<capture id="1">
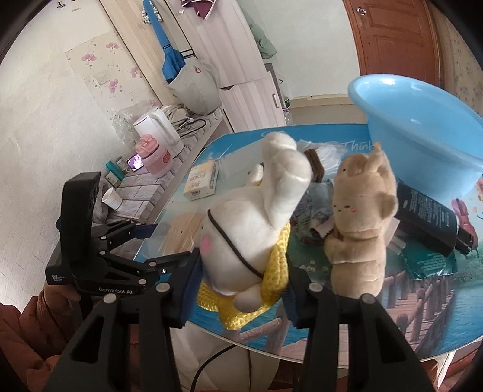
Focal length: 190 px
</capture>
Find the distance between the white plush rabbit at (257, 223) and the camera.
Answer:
3.7 inches.
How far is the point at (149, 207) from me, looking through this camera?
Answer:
23.1 inches from the camera.
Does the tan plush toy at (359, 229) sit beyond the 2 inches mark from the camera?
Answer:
yes
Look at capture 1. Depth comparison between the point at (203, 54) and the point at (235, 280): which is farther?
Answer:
The point at (203, 54) is further.
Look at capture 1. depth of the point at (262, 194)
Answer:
Maybe 3.8 inches.
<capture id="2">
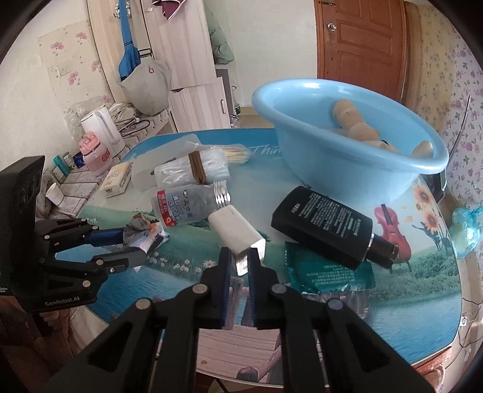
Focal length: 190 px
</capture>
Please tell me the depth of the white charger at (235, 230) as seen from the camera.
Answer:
Roughly 5.3 inches.
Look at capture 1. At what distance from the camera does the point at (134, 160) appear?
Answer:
The point at (134, 160) sits about 30.4 inches away.
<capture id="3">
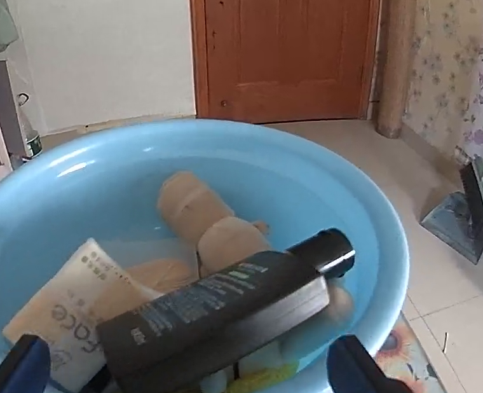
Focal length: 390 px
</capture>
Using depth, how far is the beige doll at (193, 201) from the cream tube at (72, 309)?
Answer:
The distance is about 5.3 inches.
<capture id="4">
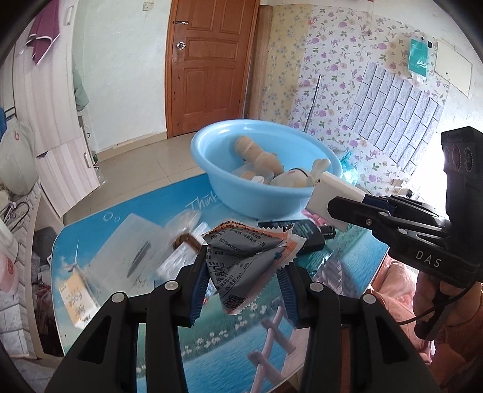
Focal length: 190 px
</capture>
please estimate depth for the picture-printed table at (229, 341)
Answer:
It's about 6.2 inches away.
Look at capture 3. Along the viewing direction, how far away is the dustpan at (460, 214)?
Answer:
Looks like 49.7 inches.
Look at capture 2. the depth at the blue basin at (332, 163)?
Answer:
5.4 inches, roughly.
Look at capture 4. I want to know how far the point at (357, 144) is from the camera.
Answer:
Somewhere near 46.0 inches.
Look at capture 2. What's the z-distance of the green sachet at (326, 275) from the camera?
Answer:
Its depth is about 5.0 inches.
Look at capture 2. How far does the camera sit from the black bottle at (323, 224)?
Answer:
Roughly 5.5 inches from the viewpoint.
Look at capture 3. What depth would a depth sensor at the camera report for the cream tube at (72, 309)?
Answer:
Its depth is about 6.3 inches.
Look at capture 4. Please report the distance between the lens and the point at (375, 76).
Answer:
Close to 31.9 inches.
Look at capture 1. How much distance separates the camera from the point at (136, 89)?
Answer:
33.3 inches, roughly.
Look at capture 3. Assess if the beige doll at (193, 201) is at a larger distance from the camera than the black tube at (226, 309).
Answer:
yes
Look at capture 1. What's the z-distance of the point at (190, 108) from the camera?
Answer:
I'd estimate 34.1 inches.
